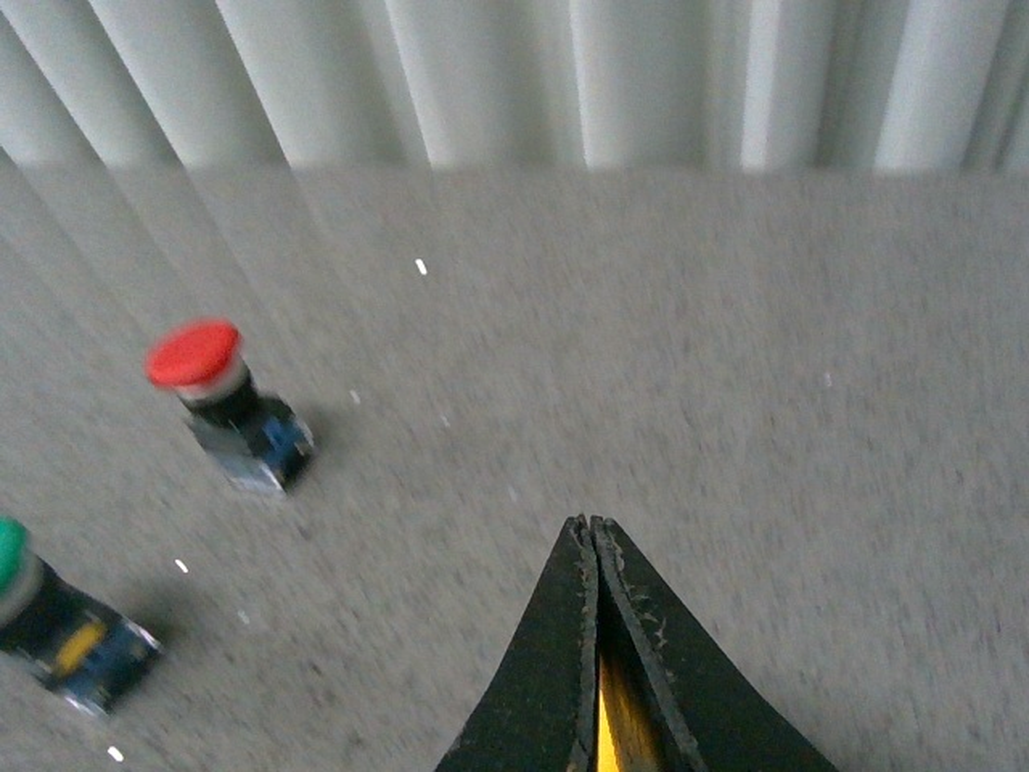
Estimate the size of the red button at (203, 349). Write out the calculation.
Actual span ≈ 3.7 cm
Endpoints: (148, 377), (238, 332)
Span in the image = √((238 − 148)² + (377 − 332)²) = 101 px
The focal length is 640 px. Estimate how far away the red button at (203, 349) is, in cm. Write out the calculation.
Depth = focal length × actual span ÷ span in the image = 640 × 3.7 ÷ 101 = 23.4 cm
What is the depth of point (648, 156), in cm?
47.7
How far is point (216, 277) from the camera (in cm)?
45.1
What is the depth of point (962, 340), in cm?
28.4
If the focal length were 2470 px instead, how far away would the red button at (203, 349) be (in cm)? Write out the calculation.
Depth = focal length × actual span ÷ span in the image = 2470 × 3.7 ÷ 101 = 90.5 cm
